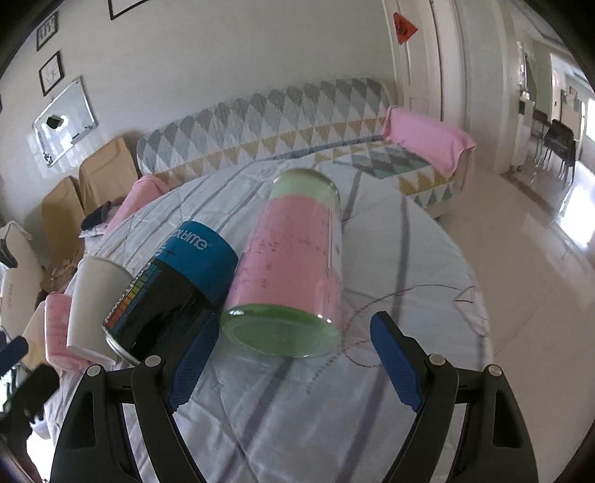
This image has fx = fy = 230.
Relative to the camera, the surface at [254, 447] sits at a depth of 3.9 in.
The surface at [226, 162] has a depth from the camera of 45.1 in.
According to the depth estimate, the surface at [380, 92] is 43.5 in from the camera.
